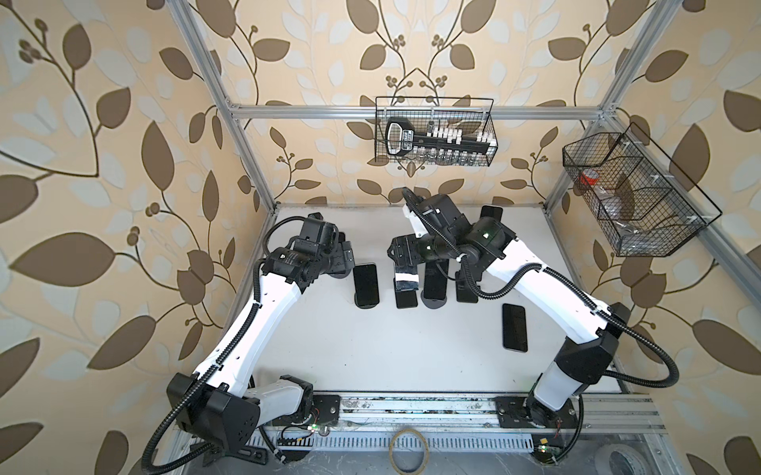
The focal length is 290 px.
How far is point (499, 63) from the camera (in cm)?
83.5
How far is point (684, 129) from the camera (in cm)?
68.8
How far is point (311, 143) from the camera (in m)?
1.04
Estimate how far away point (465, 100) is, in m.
0.92
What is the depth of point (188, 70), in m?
0.80
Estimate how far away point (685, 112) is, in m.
0.69
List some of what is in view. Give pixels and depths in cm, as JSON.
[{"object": "purple edged black phone", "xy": [514, 331], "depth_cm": 88.3}, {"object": "black folding phone stand", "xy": [464, 293], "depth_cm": 95.8}, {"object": "tape ring roll", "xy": [425, 445], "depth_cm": 70.3}]
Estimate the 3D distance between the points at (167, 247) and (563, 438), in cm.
108.1
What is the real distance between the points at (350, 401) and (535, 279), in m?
0.59
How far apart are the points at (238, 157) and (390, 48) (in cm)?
64.6
